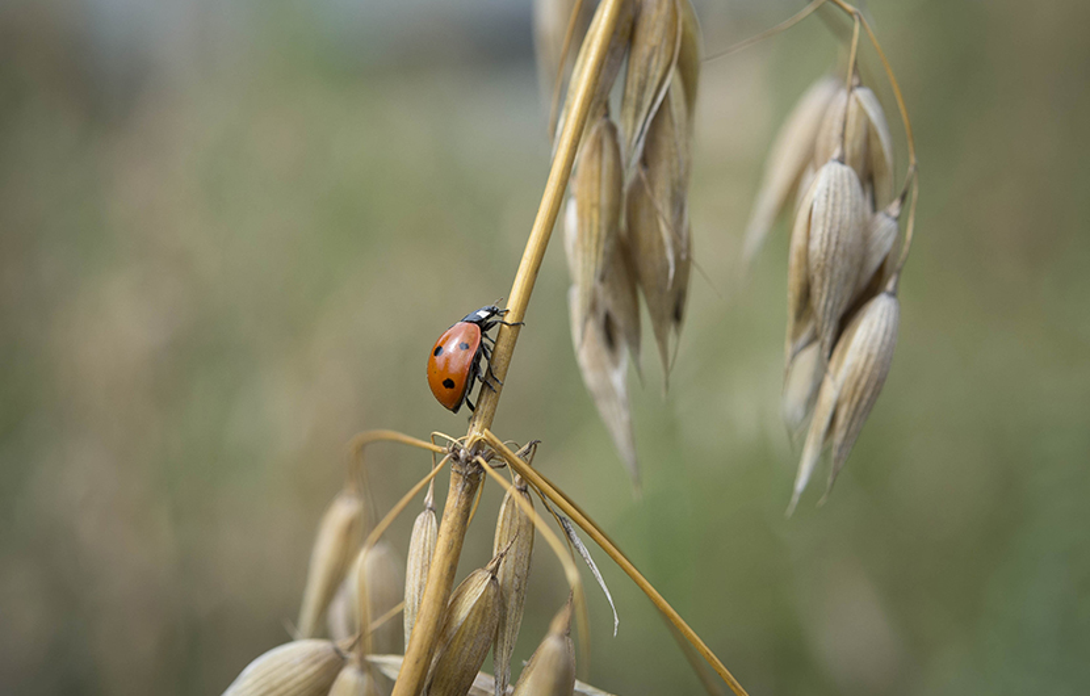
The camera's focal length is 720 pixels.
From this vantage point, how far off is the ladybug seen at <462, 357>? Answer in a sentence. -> The depth of the ladybug seen at <462, 357> is 52 millimetres.
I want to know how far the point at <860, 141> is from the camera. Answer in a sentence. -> The distance between the camera and the point at <860, 141> comes out to 55 millimetres.
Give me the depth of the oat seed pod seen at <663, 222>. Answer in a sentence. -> The camera is separated from the oat seed pod seen at <663, 222> by 48 millimetres.
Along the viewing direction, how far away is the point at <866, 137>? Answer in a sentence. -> The camera is separated from the point at <866, 137> by 55 millimetres.
